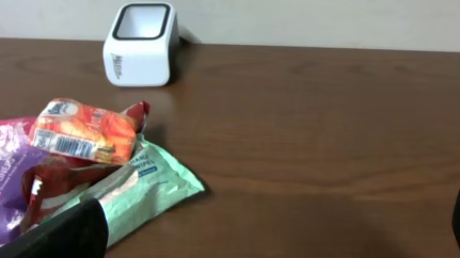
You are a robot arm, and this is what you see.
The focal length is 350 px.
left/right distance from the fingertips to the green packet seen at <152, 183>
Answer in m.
0.096 m left.
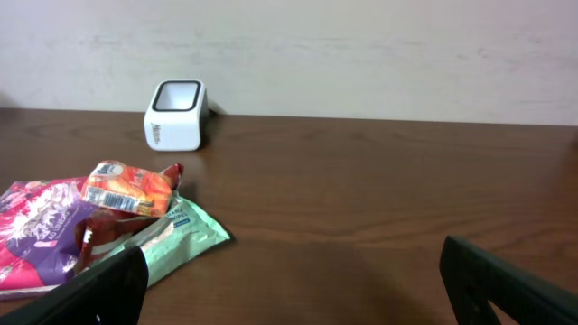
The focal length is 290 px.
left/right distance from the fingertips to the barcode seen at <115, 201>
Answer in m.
0.152 m left.
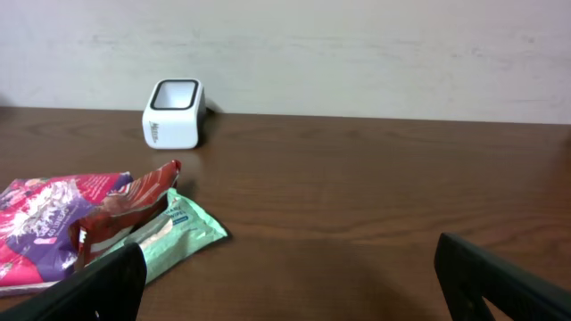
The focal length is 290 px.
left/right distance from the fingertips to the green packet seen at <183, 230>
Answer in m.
0.096 m left.
